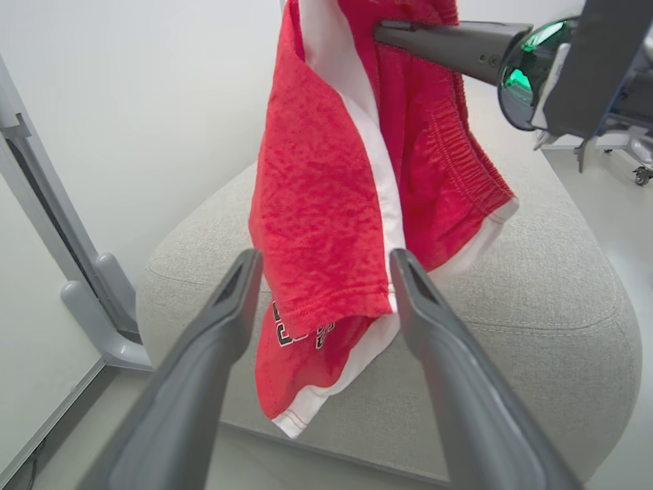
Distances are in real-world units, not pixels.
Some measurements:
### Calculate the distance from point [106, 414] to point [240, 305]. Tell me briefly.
Estimated: 71.1 cm.

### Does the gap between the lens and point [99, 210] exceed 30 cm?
Yes

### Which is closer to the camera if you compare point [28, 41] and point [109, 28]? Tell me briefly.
It's point [28, 41].

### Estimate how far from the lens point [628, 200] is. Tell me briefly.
I'd estimate 96.3 cm.

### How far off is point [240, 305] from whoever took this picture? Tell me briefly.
Around 8.5 cm.

